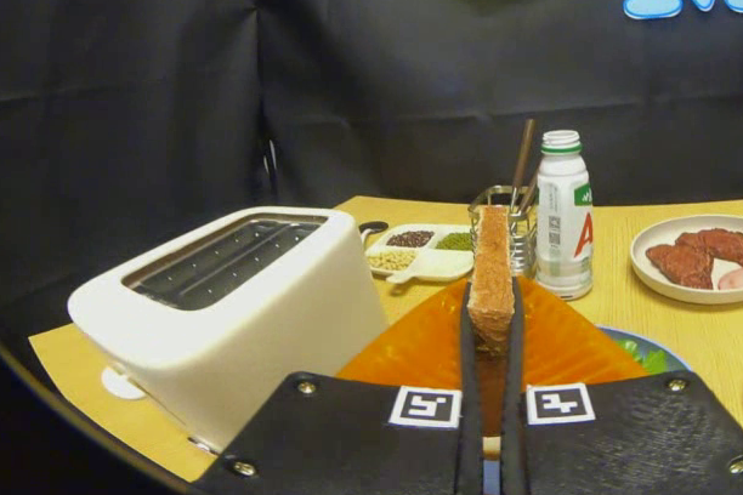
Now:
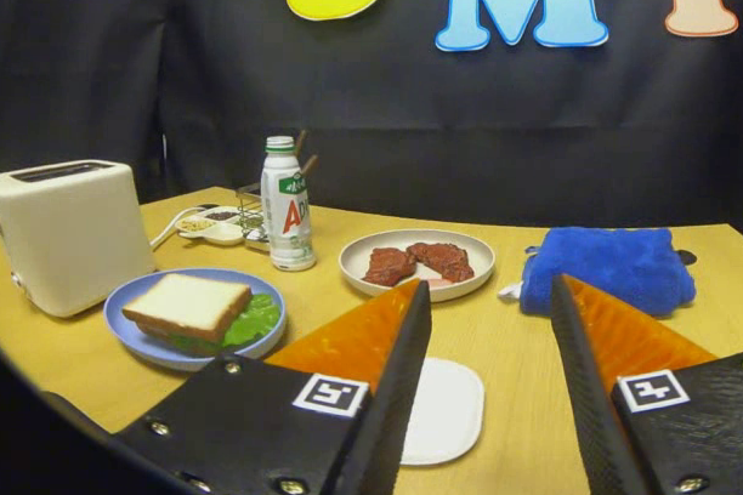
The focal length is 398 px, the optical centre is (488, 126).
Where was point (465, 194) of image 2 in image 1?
[677, 172]
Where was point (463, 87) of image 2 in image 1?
[657, 57]
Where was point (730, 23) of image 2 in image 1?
out of view
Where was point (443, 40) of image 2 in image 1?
[633, 7]
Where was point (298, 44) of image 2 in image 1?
[455, 20]
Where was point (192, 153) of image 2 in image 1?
[317, 157]
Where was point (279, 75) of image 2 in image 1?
[439, 58]
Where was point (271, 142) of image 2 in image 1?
[549, 142]
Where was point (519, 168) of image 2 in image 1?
[728, 139]
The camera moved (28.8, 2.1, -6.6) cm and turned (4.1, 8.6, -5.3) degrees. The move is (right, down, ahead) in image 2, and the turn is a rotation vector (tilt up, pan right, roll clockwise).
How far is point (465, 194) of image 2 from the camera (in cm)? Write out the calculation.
In image 1: (677, 172)
Lens distortion: too large to triangulate
Depth by eye ≈ 79.8 cm
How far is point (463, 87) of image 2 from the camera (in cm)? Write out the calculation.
In image 1: (657, 57)
Lens distortion: too large to triangulate
Depth by eye ≈ 79.4 cm
